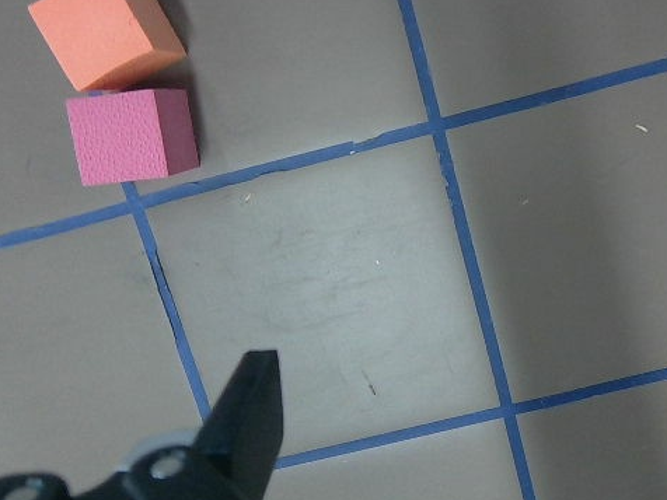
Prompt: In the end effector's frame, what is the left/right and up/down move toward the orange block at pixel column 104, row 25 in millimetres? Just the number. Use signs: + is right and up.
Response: -230, 96

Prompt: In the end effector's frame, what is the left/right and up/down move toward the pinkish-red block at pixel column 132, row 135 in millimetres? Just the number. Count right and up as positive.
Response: -217, 25

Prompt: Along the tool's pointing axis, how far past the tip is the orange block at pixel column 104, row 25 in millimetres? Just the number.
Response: 288

